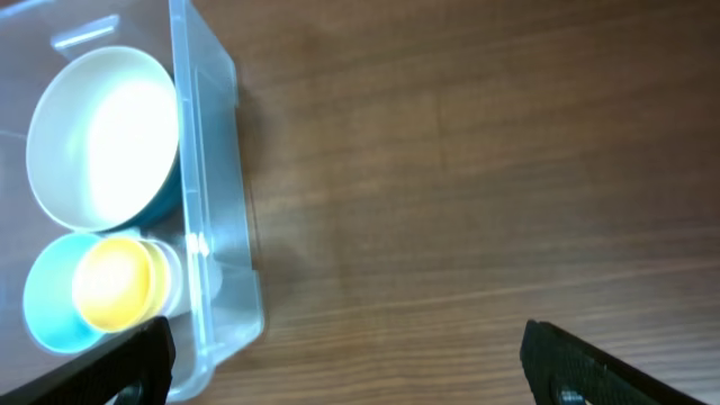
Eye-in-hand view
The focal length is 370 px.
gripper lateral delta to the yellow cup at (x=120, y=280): 7.6 in to the left.
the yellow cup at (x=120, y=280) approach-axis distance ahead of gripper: 6.6 in.
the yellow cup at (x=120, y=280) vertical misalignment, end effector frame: 4.4 in down.
